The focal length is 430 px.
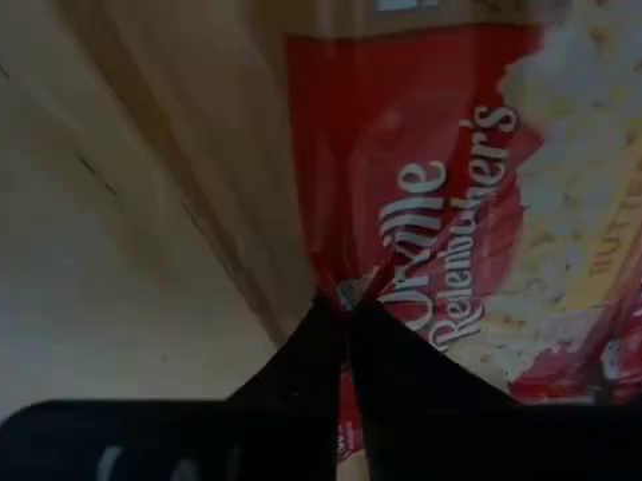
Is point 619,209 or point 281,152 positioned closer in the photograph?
point 281,152

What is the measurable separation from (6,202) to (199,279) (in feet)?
0.109

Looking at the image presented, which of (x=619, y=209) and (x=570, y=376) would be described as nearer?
(x=619, y=209)

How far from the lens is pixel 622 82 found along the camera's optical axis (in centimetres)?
9.2

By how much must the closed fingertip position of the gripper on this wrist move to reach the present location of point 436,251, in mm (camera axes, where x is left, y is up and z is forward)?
(-19, 17, -8)

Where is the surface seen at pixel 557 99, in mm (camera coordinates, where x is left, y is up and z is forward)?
(-49, 29, 90)

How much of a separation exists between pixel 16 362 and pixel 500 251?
0.107 meters

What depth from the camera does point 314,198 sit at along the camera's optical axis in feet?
0.279

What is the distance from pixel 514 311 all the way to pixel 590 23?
7.5 cm

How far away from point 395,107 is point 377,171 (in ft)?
0.042

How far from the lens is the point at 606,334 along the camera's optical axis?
146 mm

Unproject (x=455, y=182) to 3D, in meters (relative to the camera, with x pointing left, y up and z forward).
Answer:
(-0.029, 0.012, 0.093)

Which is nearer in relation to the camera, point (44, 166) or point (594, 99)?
point (44, 166)

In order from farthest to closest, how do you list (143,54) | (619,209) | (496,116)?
1. (619,209)
2. (496,116)
3. (143,54)

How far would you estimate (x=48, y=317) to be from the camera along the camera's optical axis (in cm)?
7.4

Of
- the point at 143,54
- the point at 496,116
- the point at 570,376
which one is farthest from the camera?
the point at 570,376

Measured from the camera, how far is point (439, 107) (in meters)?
0.084

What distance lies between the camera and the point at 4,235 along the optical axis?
65 mm

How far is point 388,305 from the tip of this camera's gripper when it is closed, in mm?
10

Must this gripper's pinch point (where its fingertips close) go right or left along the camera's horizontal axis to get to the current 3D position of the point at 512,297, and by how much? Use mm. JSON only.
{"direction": "right", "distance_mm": 45}

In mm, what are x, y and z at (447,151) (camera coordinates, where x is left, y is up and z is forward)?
(-26, 18, 89)

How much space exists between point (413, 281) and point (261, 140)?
0.170 feet

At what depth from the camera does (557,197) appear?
104 mm

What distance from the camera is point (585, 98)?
0.300 ft

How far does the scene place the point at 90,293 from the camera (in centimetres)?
7.4

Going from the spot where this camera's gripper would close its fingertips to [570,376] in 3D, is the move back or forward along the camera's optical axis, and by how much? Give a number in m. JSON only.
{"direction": "forward", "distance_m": 0.047}

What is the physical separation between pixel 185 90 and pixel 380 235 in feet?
0.163
